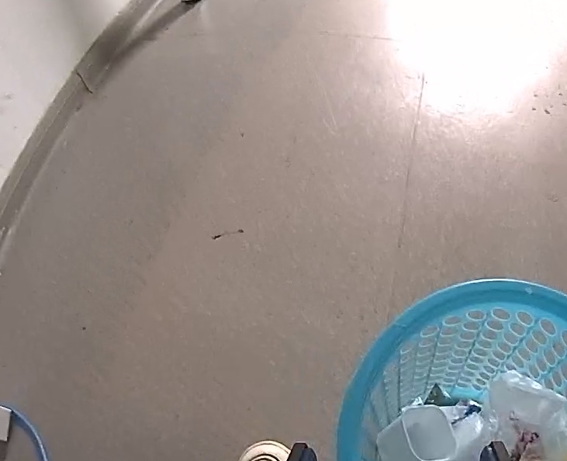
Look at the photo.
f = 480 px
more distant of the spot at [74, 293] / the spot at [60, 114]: The spot at [60, 114].
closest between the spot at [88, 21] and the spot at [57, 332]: The spot at [57, 332].
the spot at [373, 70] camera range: 91.0 centimeters.
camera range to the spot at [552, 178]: 71.9 centimeters.
